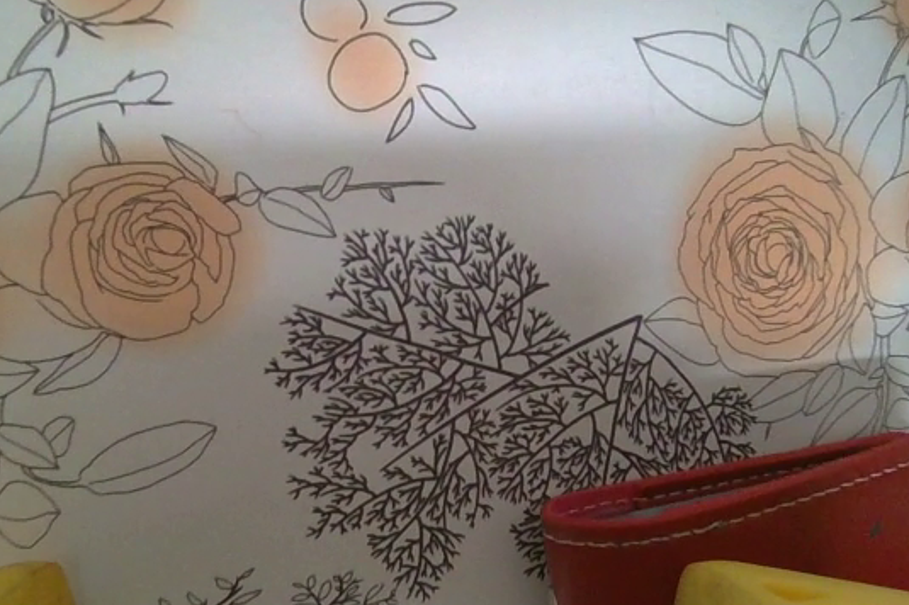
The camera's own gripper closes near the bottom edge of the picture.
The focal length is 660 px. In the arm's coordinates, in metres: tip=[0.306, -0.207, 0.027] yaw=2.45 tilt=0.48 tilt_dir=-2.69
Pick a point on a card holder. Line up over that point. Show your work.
Card holder: at (835, 510)
Spot straight below the gripper: (382, 560)
Gap right in the picture ≈ 0.065 m
Gap up in the picture ≈ 0.009 m
Picture right, in the arm's axes = (cos(yaw), sin(yaw)) = (cos(2.45), sin(2.45)) = (-0.770, 0.638)
Picture up, in the arm's axes = (-sin(yaw), cos(yaw)) = (-0.638, -0.770)
Move = gap right × picture right + gap up × picture up = 0.065 × (-0.770, 0.638) + 0.009 × (-0.638, -0.770) = (-0.056, 0.035) m
Target = tip + move = (0.306, -0.207) + (-0.056, 0.035) = (0.250, -0.172) m
Length of the move = √((-0.056)² + 0.035²) = 0.066 m
Lined up to begin with (within 0.02 m)? 0.066 ≥ 0.02, so no
